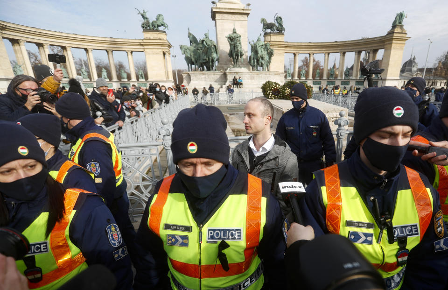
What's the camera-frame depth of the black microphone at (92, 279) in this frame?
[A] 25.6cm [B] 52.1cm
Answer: B
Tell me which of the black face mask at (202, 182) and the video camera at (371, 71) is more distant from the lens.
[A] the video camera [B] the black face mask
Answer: A
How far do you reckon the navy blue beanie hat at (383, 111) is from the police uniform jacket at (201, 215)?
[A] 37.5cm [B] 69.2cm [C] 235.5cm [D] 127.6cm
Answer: B
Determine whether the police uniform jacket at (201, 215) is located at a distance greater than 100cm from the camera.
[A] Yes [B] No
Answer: B
